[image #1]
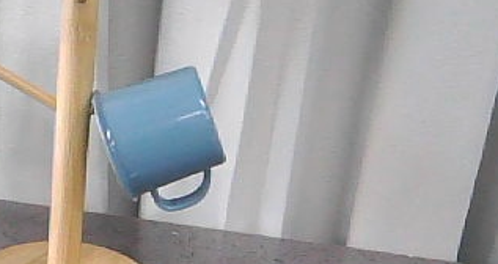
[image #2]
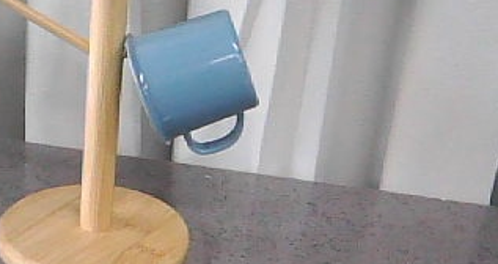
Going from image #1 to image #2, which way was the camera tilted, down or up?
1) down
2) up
1) down
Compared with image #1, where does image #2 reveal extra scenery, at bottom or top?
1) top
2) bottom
2) bottom
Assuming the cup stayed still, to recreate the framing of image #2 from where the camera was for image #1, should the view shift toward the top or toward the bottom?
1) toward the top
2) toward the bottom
2) toward the bottom
